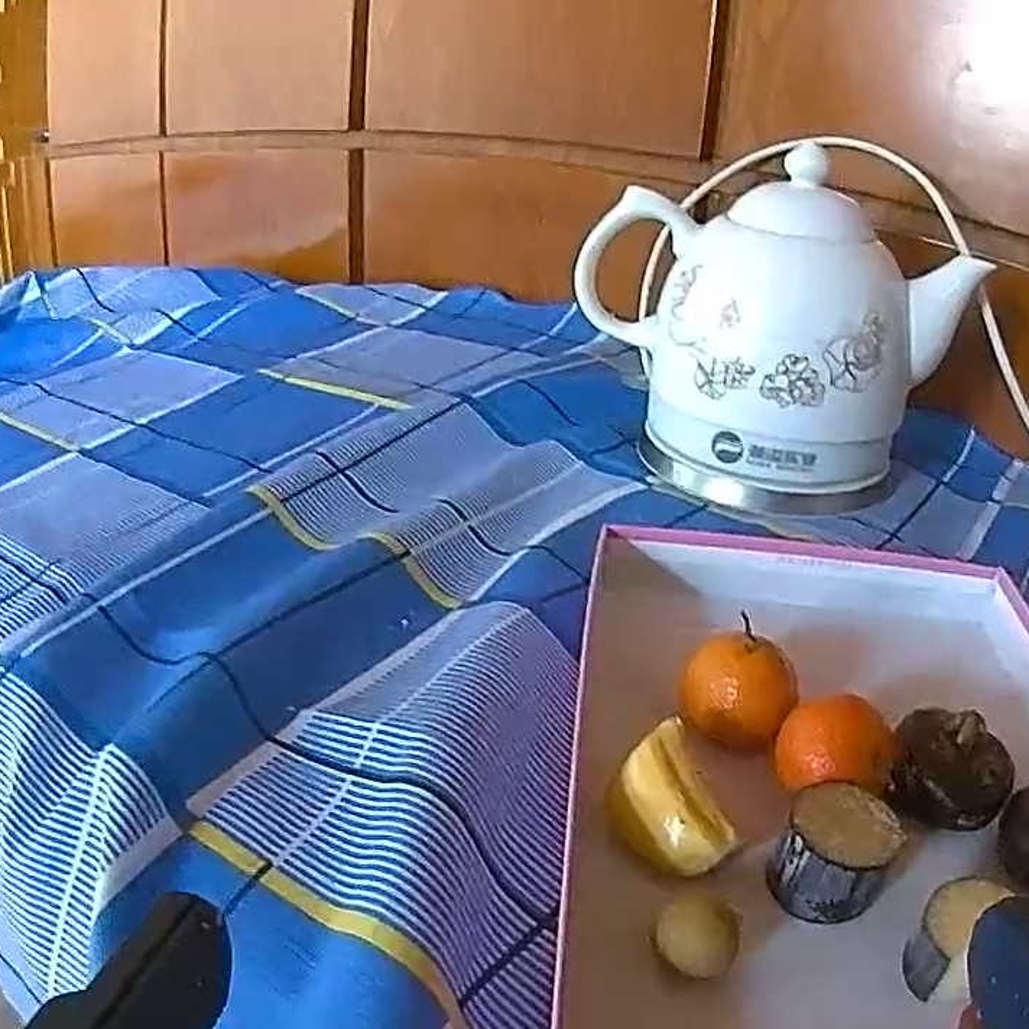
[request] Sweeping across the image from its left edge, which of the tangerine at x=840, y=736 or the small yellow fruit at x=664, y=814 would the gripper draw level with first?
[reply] The small yellow fruit
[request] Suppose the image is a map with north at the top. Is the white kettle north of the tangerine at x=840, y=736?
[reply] Yes
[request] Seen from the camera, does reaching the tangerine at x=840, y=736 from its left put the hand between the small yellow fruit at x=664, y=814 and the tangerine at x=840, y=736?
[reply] Yes
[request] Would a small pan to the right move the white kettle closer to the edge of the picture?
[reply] No
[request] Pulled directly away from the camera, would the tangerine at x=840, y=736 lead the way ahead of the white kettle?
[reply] No
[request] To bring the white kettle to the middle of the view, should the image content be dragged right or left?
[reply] Left
